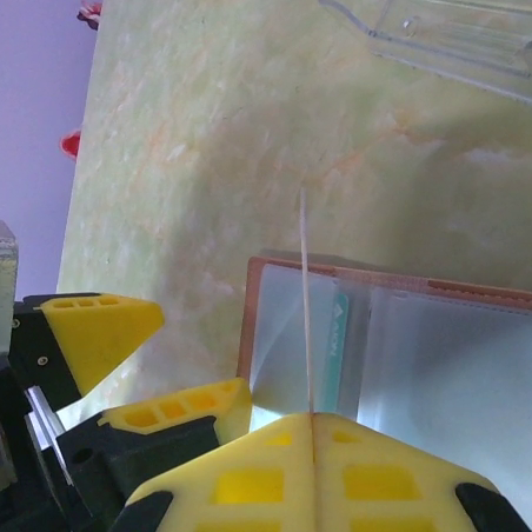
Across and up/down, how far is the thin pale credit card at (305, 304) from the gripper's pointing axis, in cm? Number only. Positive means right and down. (-0.2, 2.1)
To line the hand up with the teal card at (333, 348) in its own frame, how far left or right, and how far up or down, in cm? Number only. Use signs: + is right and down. (0.9, 3.1)
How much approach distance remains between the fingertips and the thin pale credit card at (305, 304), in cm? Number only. 8.9
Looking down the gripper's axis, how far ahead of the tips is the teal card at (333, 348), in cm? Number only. 7.2
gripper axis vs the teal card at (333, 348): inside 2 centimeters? No.
